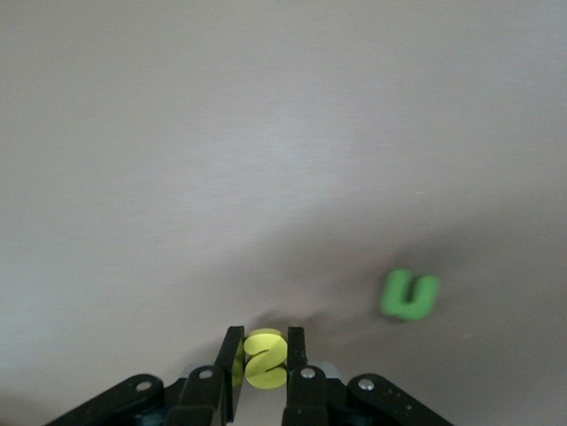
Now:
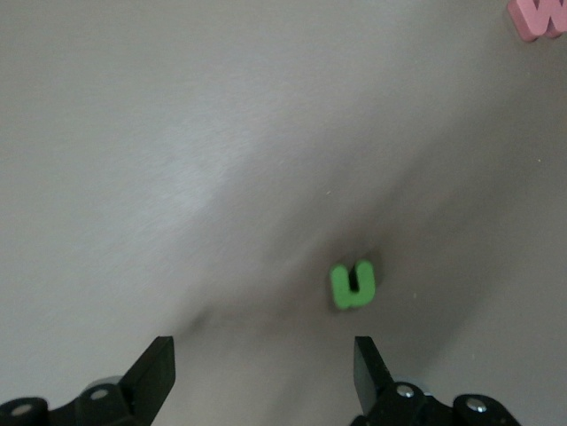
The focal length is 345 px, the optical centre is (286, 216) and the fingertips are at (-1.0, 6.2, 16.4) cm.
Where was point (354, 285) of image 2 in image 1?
[408, 296]
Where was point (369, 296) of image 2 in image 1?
[420, 313]
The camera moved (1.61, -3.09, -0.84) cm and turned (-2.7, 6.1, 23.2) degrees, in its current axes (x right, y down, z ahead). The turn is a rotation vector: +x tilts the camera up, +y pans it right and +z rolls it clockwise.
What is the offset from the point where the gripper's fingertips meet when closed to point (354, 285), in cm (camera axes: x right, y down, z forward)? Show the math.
Same point in image 1: (408, 296)
Lens distortion: small
Without the rotation = (408, 296) rotated by (2.7, -6.1, -23.2) degrees = (386, 232)
Disparity in y = 232 − 285 = -53 px
Pixels from centre = 232 − 216 = 16 px
Depth = (focal length × move down − pixels from centre × move ahead) / disparity = (345 × (-3.09) − 16 × (-0.84)) / (-53) = (-1066.05 − (-13.44)) / (-53) = -1052.61 / (-53) = 19.9 cm
Right of the camera = (x − centre x) × depth / focal length = (354 − 286) × 19.9 / 345 = 3.9 cm
Down from the camera = (y − centre y) × depth / focal length = (285 − 216) × 19.9 / 345 = 4.0 cm
From the fingertips = (right, down, depth) − fingertips = (3.9, 4.0, 19.9) − (-1.0, 6.2, 16.4) = (4.9, -2.2, 3.5) cm
Would the fingertips close on that exact spot? no
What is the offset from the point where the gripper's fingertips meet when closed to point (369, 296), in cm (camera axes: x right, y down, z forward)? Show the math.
Same point in image 1: (420, 313)
Lens distortion: small
Without the rotation = (420, 313) rotated by (2.7, -6.1, -23.2) degrees = (402, 242)
Disparity in y = 242 − 296 = -54 px
Pixels from centre = 242 − 216 = 26 px
Depth = (focal length × move down − pixels from centre × move ahead) / disparity = (345 × (-3.09) − 26 × (-0.84)) / (-54) = (-1066.05 − (-21.84)) / (-54) = -1044.21 / (-54) = 19.3 cm
Right of the camera = (x − centre x) × depth / focal length = (369 − 286) × 19.3 / 345 = 4.6 cm
Down from the camera = (y − centre y) × depth / focal length = (296 − 216) × 19.3 / 345 = 4.5 cm
From the fingertips = (right, down, depth) − fingertips = (4.6, 4.5, 19.3) − (-1.0, 6.2, 16.4) = (5.6, -1.7, 2.9) cm
Would the fingertips close on that exact spot? no
